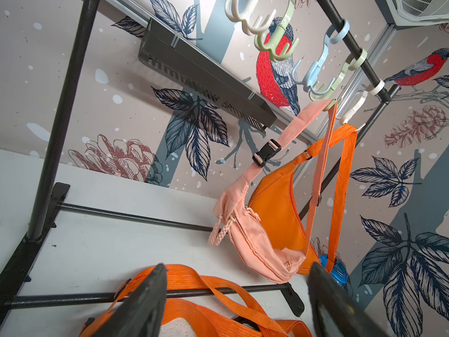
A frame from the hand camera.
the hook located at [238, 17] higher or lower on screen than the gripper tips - higher
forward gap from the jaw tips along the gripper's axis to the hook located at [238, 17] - 29.0 centimetres
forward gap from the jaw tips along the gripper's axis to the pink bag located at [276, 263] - 23.7 centimetres
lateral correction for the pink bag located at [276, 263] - right
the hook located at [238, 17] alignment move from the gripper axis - 0.4 centimetres right; 14.0 centimetres up
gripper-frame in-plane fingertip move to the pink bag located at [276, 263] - 9.4 centimetres right; 31.2 centimetres down
